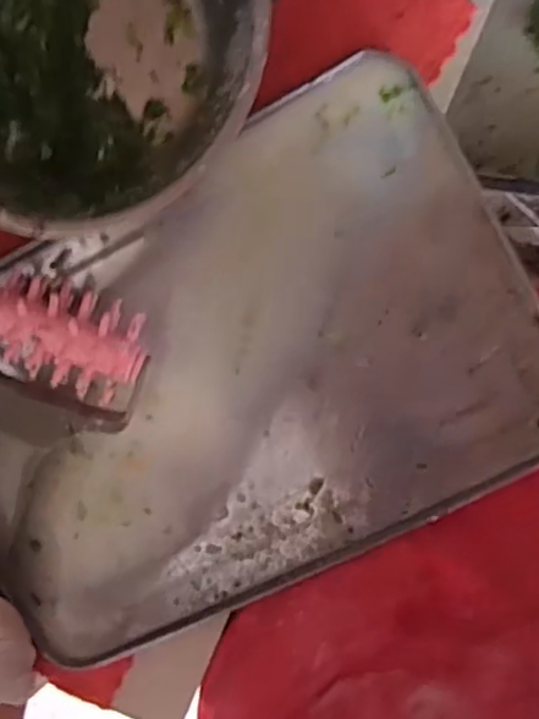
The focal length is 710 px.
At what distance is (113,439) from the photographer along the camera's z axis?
41.3cm

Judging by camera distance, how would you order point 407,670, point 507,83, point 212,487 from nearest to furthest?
point 407,670 → point 212,487 → point 507,83

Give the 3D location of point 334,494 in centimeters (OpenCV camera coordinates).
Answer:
(3.6, 7.6, 40.2)

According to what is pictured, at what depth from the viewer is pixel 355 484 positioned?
1.312ft

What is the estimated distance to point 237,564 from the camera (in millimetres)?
415

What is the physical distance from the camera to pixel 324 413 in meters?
0.400

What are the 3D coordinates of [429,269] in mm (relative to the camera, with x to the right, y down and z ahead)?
(85, -48, 381)

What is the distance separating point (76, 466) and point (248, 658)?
15.0cm

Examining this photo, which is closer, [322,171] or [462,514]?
[322,171]

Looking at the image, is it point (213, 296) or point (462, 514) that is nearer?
point (213, 296)

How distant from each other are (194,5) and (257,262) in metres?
0.136

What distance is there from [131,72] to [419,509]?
0.931 ft

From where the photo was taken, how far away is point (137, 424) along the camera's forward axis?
0.410 meters

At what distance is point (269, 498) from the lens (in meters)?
0.410

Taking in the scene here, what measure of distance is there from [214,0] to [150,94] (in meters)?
0.058

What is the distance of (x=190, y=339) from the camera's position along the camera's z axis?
0.399 metres

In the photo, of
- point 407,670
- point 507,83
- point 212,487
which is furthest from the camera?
point 507,83

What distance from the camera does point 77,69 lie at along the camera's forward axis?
37.6 centimetres

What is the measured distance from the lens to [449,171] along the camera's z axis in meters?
0.371

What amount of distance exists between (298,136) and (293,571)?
0.242 meters

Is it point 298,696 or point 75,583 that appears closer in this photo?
point 298,696

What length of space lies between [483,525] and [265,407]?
0.519 ft

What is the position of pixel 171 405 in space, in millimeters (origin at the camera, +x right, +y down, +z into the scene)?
(-56, 26, 409)
